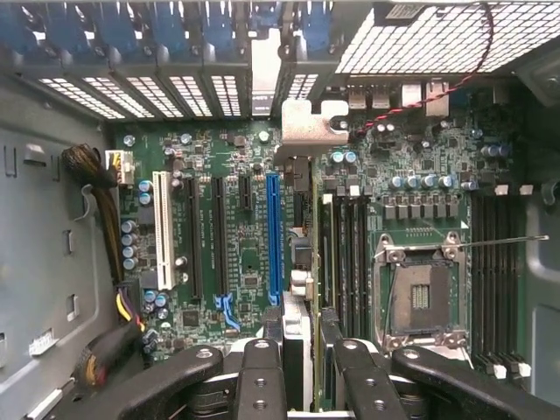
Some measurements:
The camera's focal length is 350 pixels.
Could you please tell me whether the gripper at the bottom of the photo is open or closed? The gripper looks nearly closed, with its fingers brought together around a thin upright part.
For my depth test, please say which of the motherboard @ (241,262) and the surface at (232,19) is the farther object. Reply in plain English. The motherboard @ (241,262), I'd say.
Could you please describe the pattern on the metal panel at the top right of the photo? It has a mesh pattern of many small holes.
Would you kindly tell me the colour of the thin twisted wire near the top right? The thin twisted wire is red and black.
